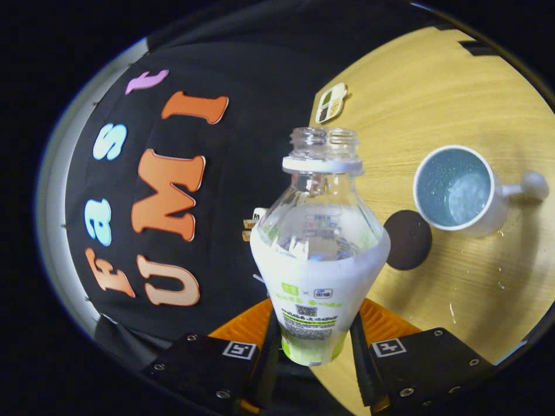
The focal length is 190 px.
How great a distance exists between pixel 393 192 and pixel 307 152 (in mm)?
278

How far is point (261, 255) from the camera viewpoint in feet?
0.253

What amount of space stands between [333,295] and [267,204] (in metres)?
0.668

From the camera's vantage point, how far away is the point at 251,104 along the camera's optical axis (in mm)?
694

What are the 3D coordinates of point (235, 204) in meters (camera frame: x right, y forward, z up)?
(-0.159, 0.705, 0.016)

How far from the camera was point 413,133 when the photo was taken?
0.245 meters

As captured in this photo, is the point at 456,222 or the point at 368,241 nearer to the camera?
the point at 368,241

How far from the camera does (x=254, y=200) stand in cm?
72.0

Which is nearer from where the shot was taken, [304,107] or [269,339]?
[269,339]

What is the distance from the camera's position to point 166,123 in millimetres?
627

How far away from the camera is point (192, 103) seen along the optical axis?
64.1 cm

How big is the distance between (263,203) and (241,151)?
242 millimetres

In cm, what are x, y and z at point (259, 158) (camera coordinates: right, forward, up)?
(-7.4, 71.5, 21.8)

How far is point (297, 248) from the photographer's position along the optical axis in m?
0.070

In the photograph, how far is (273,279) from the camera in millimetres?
76

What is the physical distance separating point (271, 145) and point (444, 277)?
72.2cm

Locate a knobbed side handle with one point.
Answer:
[535, 186]

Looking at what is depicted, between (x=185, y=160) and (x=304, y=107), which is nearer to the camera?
(x=185, y=160)
